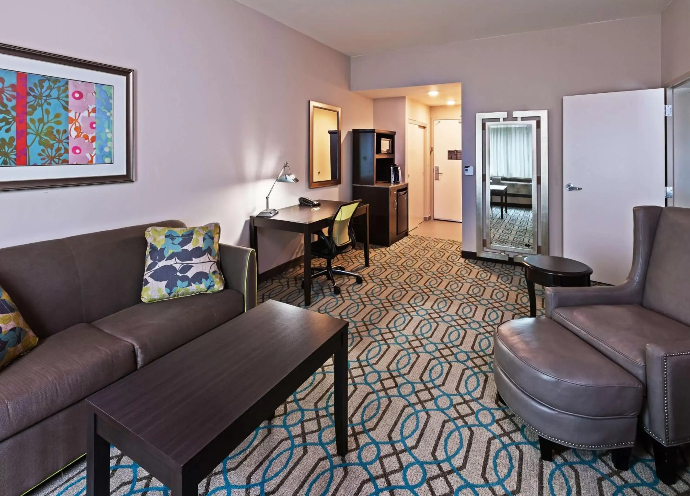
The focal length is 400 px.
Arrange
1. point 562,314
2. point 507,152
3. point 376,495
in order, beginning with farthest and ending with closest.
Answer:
point 507,152 > point 562,314 > point 376,495

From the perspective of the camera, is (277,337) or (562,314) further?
(562,314)

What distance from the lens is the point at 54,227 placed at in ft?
7.82

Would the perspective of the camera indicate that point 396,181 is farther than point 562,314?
Yes

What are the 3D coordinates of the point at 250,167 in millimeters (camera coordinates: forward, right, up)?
(3881, -928, 789)

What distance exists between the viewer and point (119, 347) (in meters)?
1.85

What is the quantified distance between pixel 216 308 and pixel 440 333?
1619mm

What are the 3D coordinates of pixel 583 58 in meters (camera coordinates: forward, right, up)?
(4.12, 2.48, 1.98)

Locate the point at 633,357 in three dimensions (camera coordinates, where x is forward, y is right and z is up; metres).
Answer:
(1.64, 1.20, -0.46)

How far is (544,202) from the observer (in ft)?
14.5

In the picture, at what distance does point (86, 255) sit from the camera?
2293 mm

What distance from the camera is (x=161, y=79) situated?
293 centimetres

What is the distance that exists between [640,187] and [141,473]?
454cm

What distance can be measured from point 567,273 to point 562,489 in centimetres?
146

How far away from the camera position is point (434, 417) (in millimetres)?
2006

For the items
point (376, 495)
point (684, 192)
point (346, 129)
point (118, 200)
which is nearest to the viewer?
point (376, 495)

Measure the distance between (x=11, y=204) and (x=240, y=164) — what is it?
1.86 m

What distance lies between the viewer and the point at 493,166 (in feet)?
15.4

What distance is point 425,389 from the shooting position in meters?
2.25

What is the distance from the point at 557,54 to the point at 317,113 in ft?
8.86

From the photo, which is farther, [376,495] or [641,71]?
[641,71]

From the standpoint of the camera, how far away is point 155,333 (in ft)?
6.66

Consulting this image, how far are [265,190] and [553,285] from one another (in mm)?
2790
